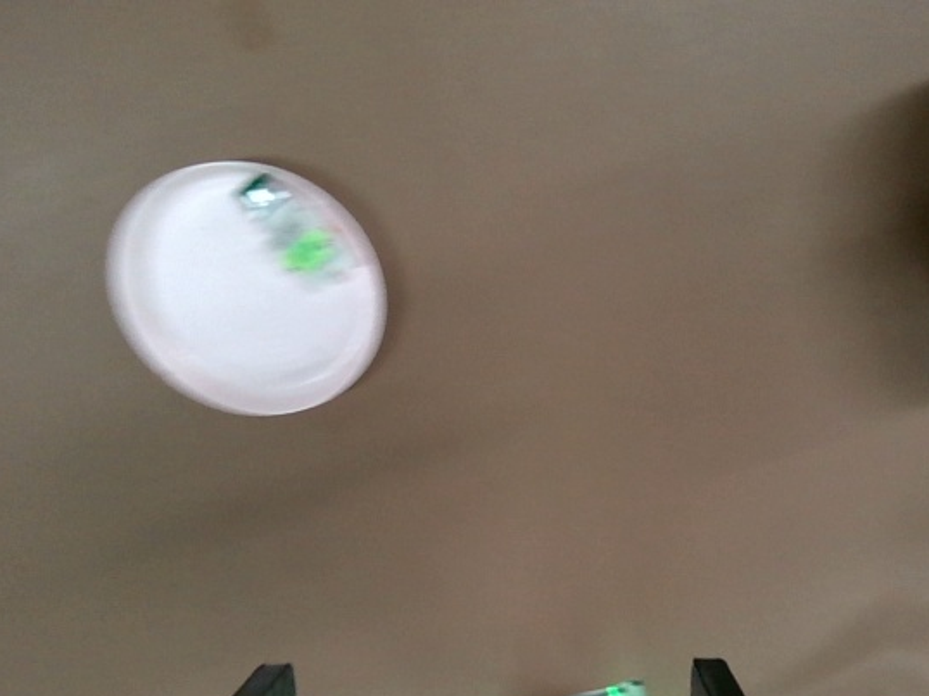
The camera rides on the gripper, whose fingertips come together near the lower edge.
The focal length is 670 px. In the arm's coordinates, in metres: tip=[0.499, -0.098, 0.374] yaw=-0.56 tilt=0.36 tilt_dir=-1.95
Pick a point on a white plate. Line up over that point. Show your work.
White plate: pixel (252, 337)
Where the gripper would land: (491, 291)
Offset right in the image ≈ -0.184 m
Offset up in the image ≈ -0.029 m
Image right, in the arm's axes = (cos(yaw), sin(yaw)) = (cos(-0.56), sin(-0.56)) = (0.847, -0.531)
Image up, in the arm's axes = (-sin(yaw), cos(yaw)) = (0.531, 0.847)
Move = offset right × image right + offset up × image up = -0.184 × (0.847, -0.531) + (-0.029) × (0.531, 0.847) = (-0.171, 0.073) m
Target = tip + move = (0.499, -0.098) + (-0.171, 0.073) = (0.328, -0.025) m
Distance to move = √((-0.171)² + 0.073²) = 0.186 m
Already lined up (within 0.02 m)? 0.186 ≥ 0.02, so no
